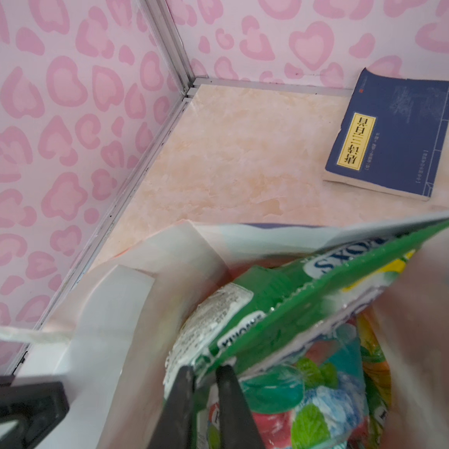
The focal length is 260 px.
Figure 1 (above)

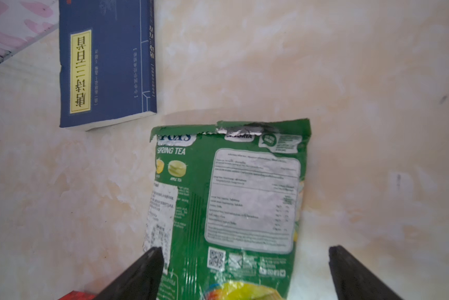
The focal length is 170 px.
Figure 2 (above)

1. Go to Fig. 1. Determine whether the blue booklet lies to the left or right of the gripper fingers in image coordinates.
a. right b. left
a
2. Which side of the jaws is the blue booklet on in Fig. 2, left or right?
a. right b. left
b
